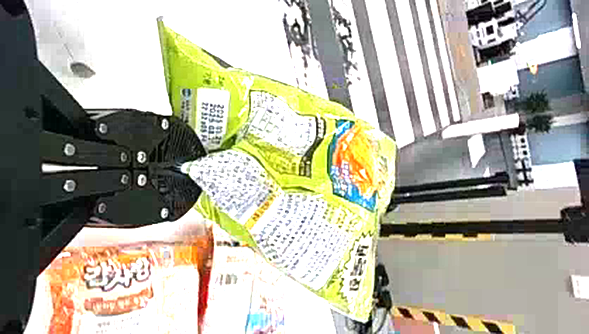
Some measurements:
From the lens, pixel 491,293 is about 1.84 m away.
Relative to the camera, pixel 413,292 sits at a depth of 2.16 m.
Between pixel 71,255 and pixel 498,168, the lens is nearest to pixel 71,255.
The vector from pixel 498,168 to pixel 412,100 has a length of 7.22 m.
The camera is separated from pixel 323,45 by 2.14 m.
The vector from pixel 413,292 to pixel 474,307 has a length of 0.38 m.
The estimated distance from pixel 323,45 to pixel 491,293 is 1.93 m.
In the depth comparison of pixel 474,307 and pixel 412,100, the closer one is pixel 474,307.
